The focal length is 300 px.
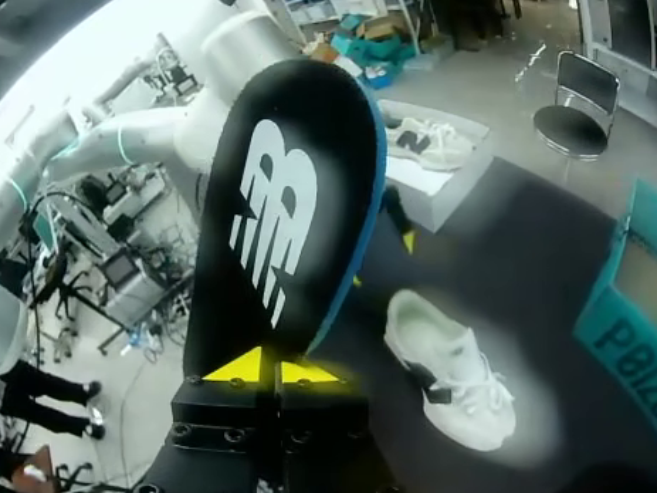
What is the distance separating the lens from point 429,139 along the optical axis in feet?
2.257

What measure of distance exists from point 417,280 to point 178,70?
1542 mm

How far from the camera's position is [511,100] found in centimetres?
198.6

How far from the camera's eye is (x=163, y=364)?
1.543 metres

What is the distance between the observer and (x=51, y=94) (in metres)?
2.194

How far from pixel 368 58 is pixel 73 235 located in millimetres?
3244

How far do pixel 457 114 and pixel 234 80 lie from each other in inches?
91.20

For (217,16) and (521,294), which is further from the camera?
(217,16)

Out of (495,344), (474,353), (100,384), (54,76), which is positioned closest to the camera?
(474,353)

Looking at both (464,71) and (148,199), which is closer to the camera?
(464,71)

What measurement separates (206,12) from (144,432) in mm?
5060

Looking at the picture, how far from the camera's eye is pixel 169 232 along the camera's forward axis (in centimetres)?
237.7

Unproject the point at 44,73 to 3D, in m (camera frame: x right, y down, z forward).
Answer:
(-3.455, -2.246, 1.982)

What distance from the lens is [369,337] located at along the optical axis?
0.521m

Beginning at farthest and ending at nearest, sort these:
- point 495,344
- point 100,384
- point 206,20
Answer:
point 206,20 → point 100,384 → point 495,344

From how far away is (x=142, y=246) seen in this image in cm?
210.3

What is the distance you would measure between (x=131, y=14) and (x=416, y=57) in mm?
3738

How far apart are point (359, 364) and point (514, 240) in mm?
388

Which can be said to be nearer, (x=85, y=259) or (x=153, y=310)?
(x=153, y=310)

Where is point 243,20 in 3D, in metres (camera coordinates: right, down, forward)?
(-0.082, -0.250, 0.252)

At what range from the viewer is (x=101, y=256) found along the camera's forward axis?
1678 mm

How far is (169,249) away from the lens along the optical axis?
83.44 inches

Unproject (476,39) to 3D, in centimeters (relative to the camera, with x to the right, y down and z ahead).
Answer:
(209.4, -263.4, 289.5)
